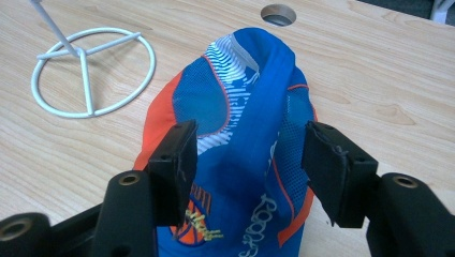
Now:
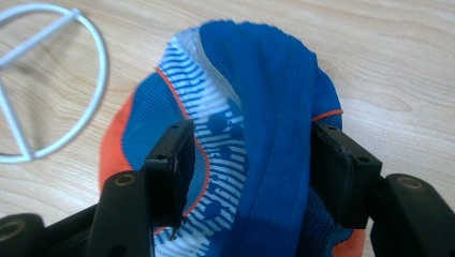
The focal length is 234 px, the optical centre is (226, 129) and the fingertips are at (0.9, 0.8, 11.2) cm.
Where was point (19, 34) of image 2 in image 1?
[93, 43]
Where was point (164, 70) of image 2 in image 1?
[208, 55]
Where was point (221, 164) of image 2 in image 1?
[238, 109]
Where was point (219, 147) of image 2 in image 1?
[237, 97]
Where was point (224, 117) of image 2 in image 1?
[242, 81]
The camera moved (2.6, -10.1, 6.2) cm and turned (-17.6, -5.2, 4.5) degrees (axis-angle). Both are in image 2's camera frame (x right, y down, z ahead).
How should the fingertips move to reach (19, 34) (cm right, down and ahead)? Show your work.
Match in image 1: (93, 43)
Lens distortion: small
Corrected for the turn = (93, 43) rotated by (17.6, 5.2, -4.5) degrees = (90, -32)
Parallax in x = 90 − 19 = 71 px
Pixels from centre = 90 − 226 = -136 px
Depth = (focal length × move right − pixels from centre × move ahead) / parallax = (234 × 2.6 − (-136) × 6.2) / 71 = (608.4 − (-843.2)) / 71 = 1451.6 / 71 = 20.4 cm
Right of the camera ≈ -18.2 cm
Down from the camera ≈ -8.3 cm
From the fingertips = (right, down, depth) − fingertips = (-18.2, -8.3, 20.4) − (0.9, 0.8, 11.2) = (-19.1, -9.1, 9.2) cm
Would the fingertips close on that exact spot? no
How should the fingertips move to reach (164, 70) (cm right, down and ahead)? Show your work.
Match in image 1: (208, 55)
Lens distortion: small
Corrected for the turn = (208, 55) rotated by (17.6, 5.2, -4.5) degrees = (218, -34)
Parallax in y = -34 − 70 = -104 px
Pixels from centre = -34 − 129 = -163 px
Depth = (focal length × move down − pixels from centre × move ahead) / parallax = (234 × (-10.1) − (-163) × 6.2) / (-104) = (-2363.4 − (-1010.6)) / (-104) = -1352.8 / (-104) = 13.0 cm
Right of the camera = (x − centre x) × depth / focal length = (164 − 226) × 13.0 / 234 = -3.4 cm
Down from the camera = (y − centre y) × depth / focal length = (70 − 129) × 13.0 / 234 = -3.3 cm
From the fingertips = (right, down, depth) − fingertips = (-3.4, -3.3, 13.0) − (0.9, 0.8, 11.2) = (-4.3, -4.1, 1.8) cm
Would the fingertips close on that exact spot? no
